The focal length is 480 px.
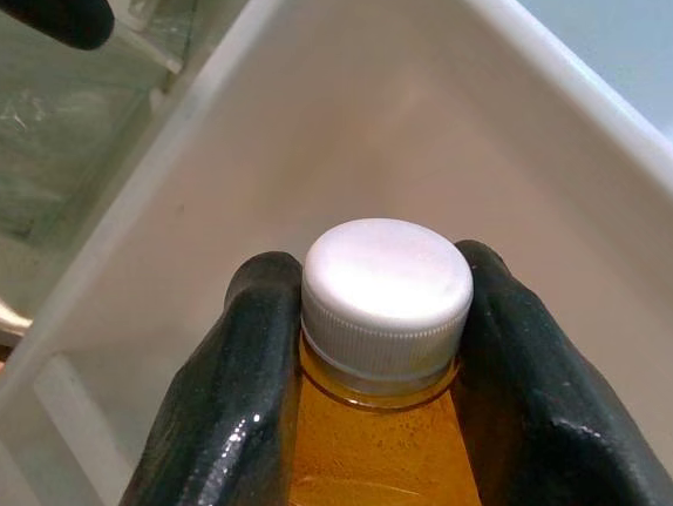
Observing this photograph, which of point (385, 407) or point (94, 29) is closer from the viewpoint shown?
point (385, 407)

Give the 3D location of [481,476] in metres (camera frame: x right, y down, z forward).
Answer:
(0.021, 0.033, 0.070)

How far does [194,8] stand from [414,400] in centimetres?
32.8

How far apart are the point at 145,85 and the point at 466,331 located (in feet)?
1.10

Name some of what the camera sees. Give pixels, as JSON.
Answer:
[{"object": "orange bottle", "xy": [388, 442]}]

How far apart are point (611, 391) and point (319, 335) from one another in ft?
0.13

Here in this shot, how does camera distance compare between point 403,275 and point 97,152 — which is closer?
point 403,275

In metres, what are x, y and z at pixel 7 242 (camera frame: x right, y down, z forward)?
(-0.257, -0.008, 0.369)

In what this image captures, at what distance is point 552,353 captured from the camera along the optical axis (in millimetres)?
62

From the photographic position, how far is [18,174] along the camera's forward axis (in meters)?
0.38

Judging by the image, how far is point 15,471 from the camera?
0.666 feet

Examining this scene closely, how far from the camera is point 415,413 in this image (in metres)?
0.07

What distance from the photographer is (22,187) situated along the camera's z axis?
1.261ft

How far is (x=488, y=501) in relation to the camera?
67mm

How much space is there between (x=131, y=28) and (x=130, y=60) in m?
0.02

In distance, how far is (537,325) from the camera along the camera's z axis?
0.07 m

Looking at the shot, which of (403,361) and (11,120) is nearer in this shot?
(403,361)

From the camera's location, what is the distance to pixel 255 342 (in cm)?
6.4
